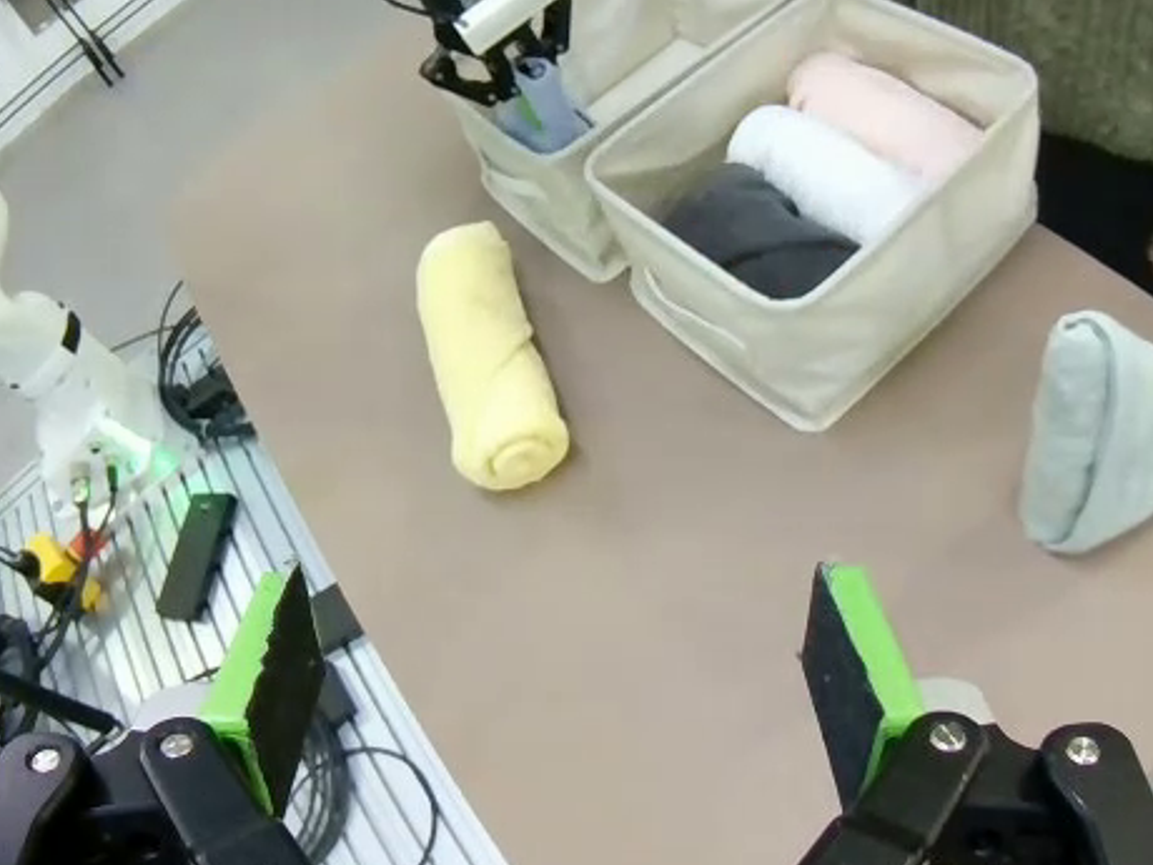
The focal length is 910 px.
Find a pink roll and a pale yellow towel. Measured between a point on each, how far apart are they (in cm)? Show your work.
Pink roll: at (873, 106), depth ≈ 66.5 cm
Pale yellow towel: at (510, 435), depth ≈ 62.6 cm
Offset in the image plane ≈ 37.5 cm
Depth offset = 66.5 - 62.6 = 3.9 cm
Distance = sqrt(offset in the image plane^2 + depth offset^2) = sqrt(37.5^2 + 3.9^2) = 37.7 cm
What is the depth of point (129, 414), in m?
1.02
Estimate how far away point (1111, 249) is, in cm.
72.2
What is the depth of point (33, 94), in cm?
371.9
